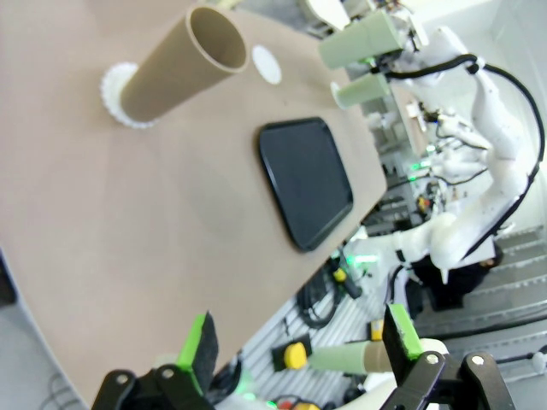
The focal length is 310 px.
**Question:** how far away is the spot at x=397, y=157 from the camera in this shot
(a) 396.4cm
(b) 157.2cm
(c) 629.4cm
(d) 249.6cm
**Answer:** d

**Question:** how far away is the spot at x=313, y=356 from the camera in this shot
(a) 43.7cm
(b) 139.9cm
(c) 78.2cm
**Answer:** c

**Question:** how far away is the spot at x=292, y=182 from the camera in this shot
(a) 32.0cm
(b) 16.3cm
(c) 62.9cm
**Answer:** c

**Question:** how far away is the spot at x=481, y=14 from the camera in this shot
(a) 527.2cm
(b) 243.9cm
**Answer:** b

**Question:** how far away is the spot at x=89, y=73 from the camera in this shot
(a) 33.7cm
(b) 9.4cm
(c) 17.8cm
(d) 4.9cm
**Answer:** a

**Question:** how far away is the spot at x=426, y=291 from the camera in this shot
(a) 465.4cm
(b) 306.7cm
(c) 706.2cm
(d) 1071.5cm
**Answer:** b

